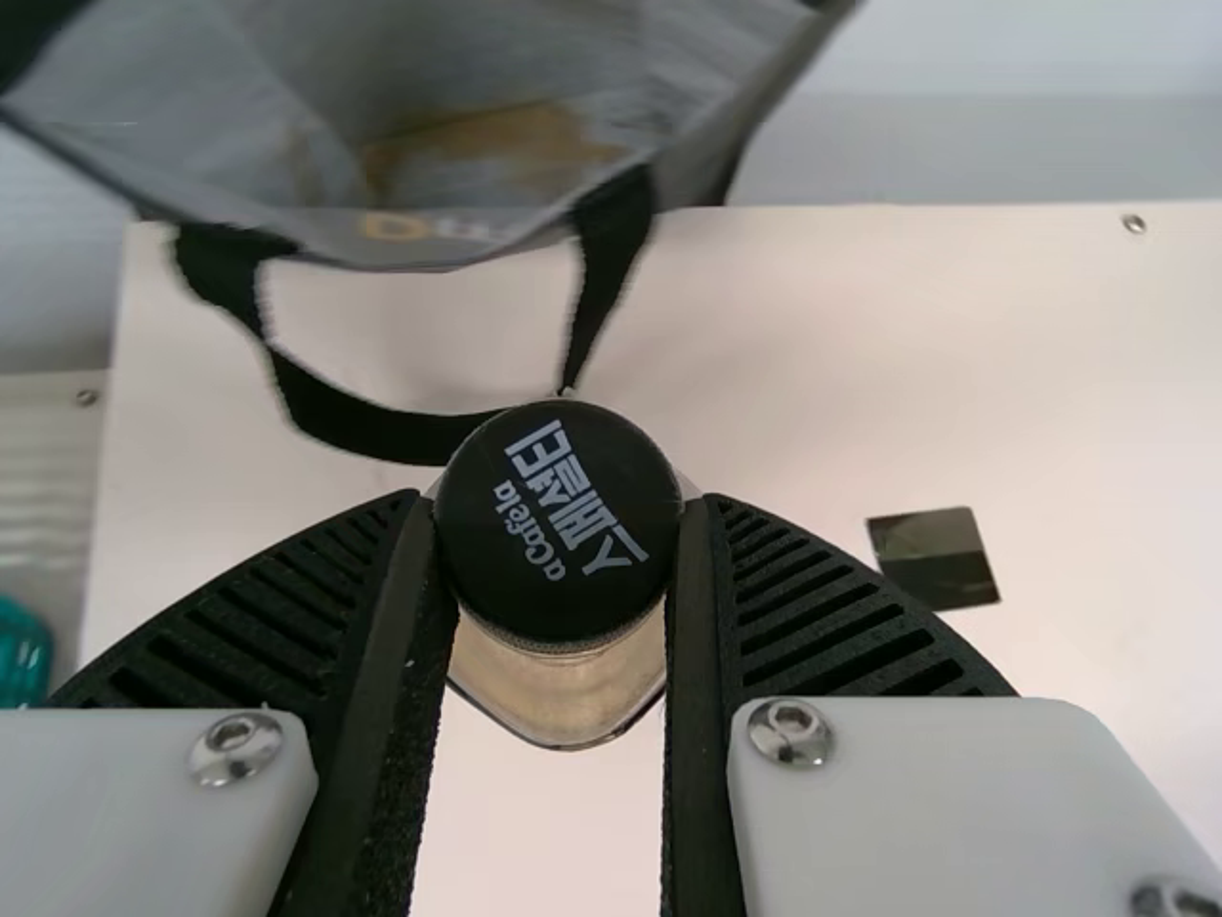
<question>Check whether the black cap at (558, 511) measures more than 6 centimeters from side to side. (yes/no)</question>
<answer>no</answer>
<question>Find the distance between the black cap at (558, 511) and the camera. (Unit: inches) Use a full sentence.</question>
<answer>Seen from the camera, the black cap at (558, 511) lies at a depth of 4.6 inches.</answer>
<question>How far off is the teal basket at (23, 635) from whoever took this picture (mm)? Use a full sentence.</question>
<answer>The estimated depth of the teal basket at (23, 635) from the camera is 422 millimeters.</answer>
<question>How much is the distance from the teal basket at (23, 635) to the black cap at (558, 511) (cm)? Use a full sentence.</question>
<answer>The direct distance between the teal basket at (23, 635) and the black cap at (558, 511) works out to 45.9 centimeters.</answer>
